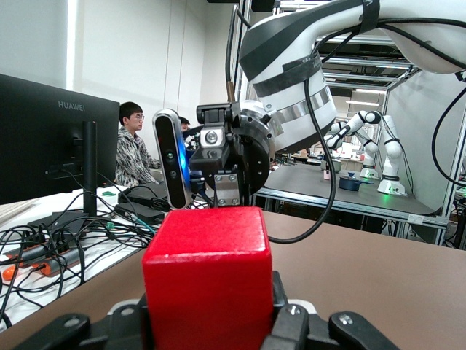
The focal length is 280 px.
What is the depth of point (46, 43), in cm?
229.6
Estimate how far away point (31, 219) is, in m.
0.891
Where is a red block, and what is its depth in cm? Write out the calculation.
Pixel: (207, 258)
Edges: (144, 281), (272, 277)
Apparent size = √((272 − 144)² + (281 − 277)²) = 128 px
Real size ≈ 4.9 cm
Distance = focal length × real size ÷ apparent size = 280 × 4.9 ÷ 128 = 10.7 cm
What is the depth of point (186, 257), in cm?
10.5
